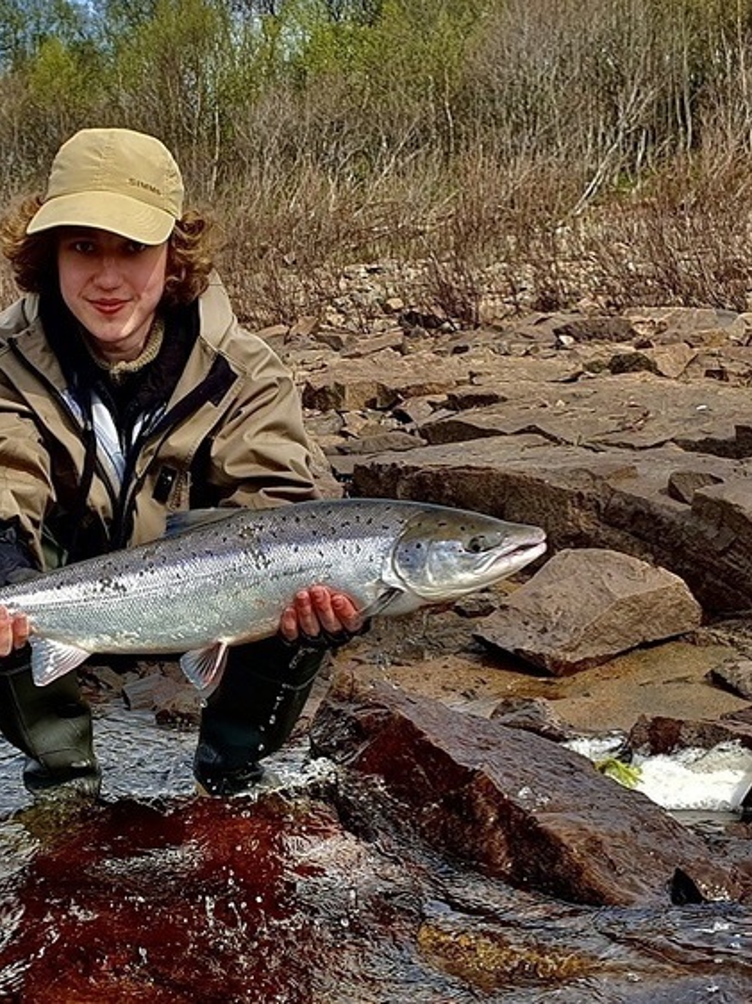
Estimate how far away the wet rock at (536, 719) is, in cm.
511.3
